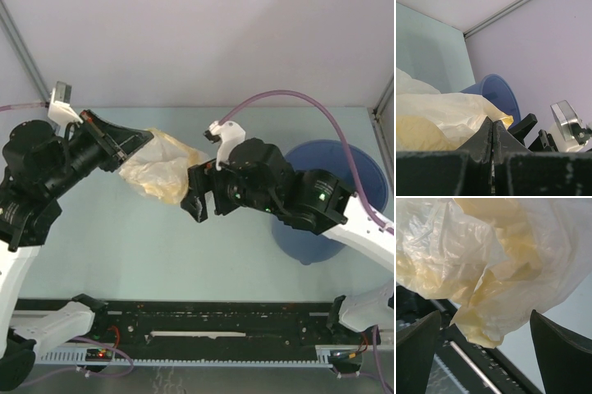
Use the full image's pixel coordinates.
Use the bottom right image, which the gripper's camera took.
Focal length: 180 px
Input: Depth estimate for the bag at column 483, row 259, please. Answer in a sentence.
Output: Relative to the camera, the bag at column 483, row 259 sits at a depth of 138 mm.
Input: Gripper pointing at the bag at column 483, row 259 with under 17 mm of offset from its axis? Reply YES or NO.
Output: NO
